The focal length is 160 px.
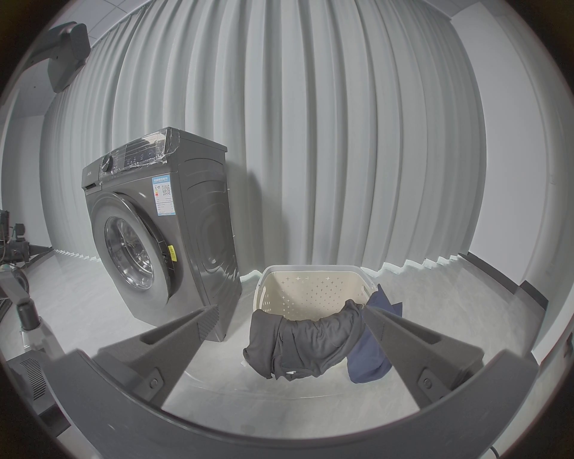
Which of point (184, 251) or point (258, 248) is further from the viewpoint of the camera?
point (258, 248)

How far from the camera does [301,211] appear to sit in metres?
0.915

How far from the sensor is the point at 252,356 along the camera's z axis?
39.7 cm

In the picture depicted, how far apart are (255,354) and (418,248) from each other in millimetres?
1377

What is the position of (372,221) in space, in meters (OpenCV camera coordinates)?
(0.589, -0.057, 0.996)

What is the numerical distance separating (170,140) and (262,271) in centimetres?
92.2

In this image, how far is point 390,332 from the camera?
6.7cm

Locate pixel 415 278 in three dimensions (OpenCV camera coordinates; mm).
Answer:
(985, 378, 952)

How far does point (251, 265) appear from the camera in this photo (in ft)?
3.535

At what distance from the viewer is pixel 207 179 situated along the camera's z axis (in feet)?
1.728

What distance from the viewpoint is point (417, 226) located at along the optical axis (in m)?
1.001

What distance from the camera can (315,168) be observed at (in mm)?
878

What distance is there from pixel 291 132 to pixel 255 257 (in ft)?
2.744

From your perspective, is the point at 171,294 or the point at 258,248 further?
the point at 258,248

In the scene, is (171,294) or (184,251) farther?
(171,294)

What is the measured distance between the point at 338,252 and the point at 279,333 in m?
0.836

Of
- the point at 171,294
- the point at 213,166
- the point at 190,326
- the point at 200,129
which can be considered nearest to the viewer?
the point at 190,326

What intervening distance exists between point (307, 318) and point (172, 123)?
135.8cm

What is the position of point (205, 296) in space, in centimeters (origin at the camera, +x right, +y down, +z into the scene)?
(-29.6, 24.4, 49.6)

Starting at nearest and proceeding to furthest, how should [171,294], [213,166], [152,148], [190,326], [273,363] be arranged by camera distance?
[190,326] → [152,148] → [273,363] → [171,294] → [213,166]

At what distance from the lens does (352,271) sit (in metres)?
0.577

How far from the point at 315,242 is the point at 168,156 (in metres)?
0.927

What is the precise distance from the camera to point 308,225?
3.128ft
